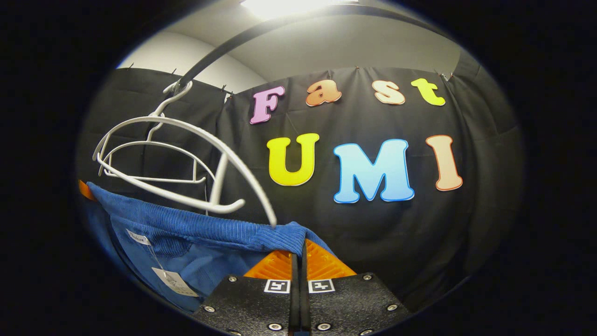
Prompt: Do you have the garment in sight? Return a boolean.
Response: true

Prompt: How far is point (x=232, y=98) from where the picture was taken?
Response: ~114.9cm

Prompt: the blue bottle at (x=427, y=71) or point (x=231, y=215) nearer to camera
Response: I don't see a blue bottle.

